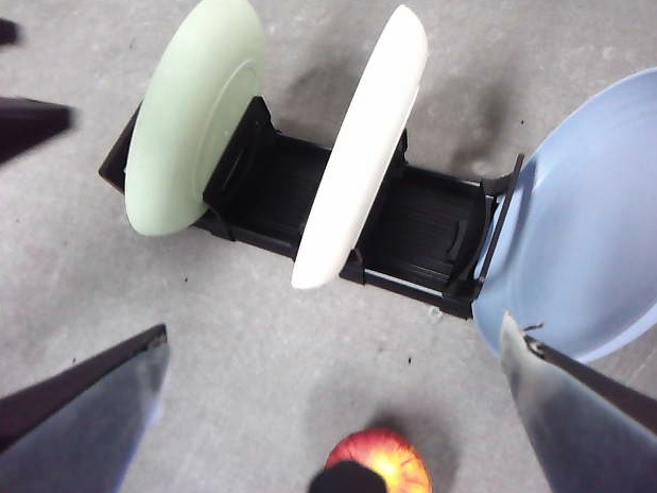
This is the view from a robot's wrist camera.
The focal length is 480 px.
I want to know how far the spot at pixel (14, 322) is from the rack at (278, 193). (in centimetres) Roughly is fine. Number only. 28
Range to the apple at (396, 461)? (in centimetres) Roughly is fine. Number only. 30
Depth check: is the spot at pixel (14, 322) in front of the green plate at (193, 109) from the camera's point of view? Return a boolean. False
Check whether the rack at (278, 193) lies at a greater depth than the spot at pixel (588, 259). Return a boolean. True
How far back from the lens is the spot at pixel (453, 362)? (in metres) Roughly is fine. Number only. 0.37
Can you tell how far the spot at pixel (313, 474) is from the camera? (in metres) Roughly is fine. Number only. 0.36
